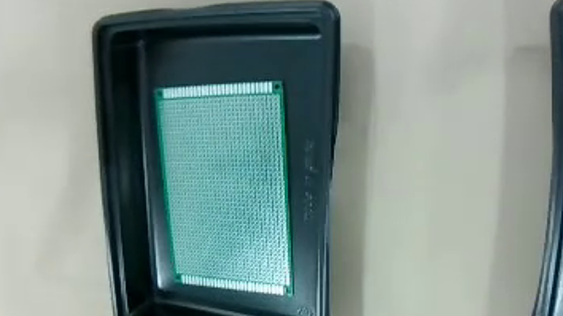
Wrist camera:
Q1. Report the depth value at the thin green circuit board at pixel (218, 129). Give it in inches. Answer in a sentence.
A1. Along the camera's viewing axis, the thin green circuit board at pixel (218, 129) is 12.2 inches out.

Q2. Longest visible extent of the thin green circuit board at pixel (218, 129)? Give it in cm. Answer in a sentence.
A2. The actual length of the thin green circuit board at pixel (218, 129) is close to 12.0 centimetres.

